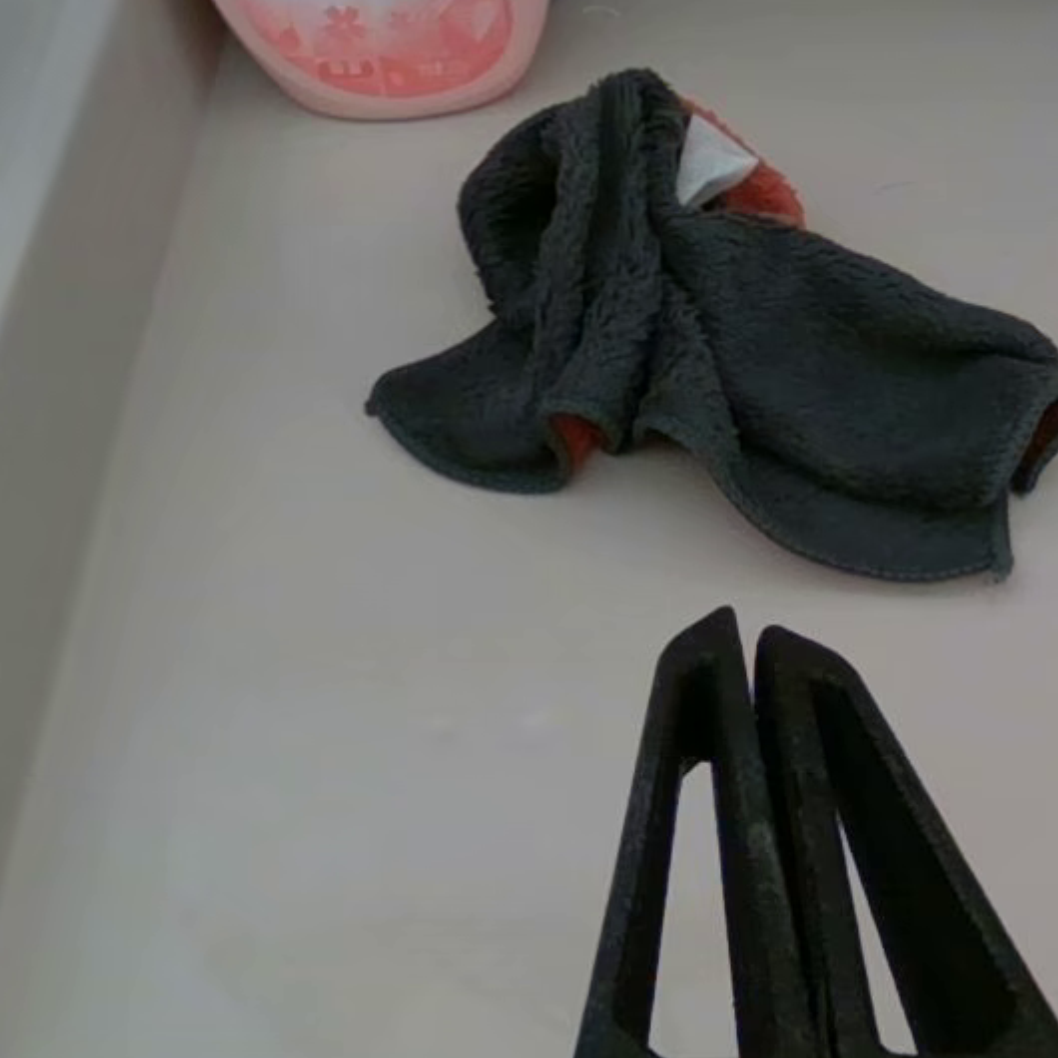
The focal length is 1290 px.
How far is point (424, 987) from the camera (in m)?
0.271
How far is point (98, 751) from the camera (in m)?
0.302
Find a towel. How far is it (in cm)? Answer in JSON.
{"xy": [871, 402], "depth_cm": 32.7}
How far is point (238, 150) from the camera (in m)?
0.406
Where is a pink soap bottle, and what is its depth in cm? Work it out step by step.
Position in the image: (374, 52)
Opposite edges: (252, 54), (531, 54)
Span in pixels = 531 - 252 = 279 px
Real span: about 8.3 cm
Distance from the camera = focal length * real span / span in pixels = 1290 * 8.3 / 279 = 38.4 cm
